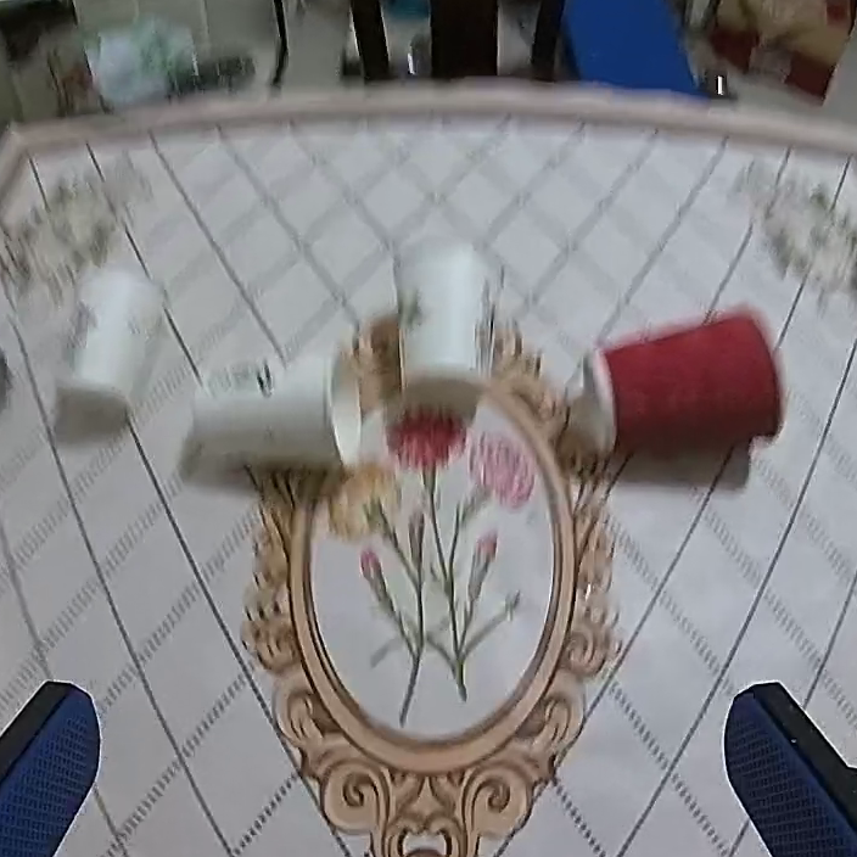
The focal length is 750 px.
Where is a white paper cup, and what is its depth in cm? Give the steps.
Location: (258, 413)
Edges: (194, 410), (359, 410)
Apparent span = 359 - 194 = 165 px
Actual span ≈ 10.0 cm
Distance = focal length × actual span / apparent span = 750 × 10.0 / 165 = 45.5 cm
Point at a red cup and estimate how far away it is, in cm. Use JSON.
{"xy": [698, 386], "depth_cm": 41.4}
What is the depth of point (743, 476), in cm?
46.4
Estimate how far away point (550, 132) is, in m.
0.617
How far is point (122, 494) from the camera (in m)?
0.472
